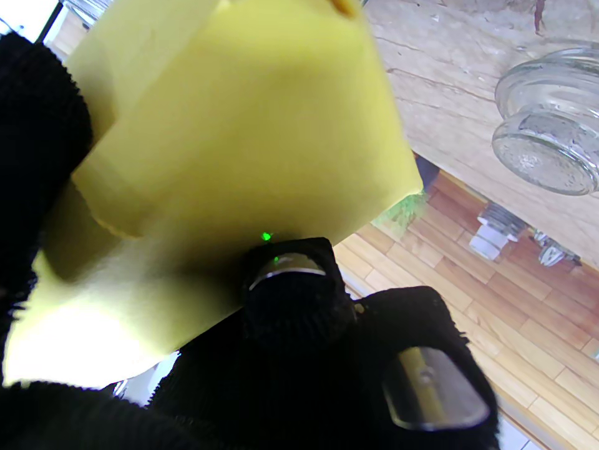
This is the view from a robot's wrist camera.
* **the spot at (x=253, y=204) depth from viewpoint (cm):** 8
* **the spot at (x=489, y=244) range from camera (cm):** 57
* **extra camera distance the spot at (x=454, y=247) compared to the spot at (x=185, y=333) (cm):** 47
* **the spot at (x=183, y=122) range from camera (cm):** 6
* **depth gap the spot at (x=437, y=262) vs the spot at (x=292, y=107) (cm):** 50
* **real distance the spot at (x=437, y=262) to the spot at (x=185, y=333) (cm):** 53
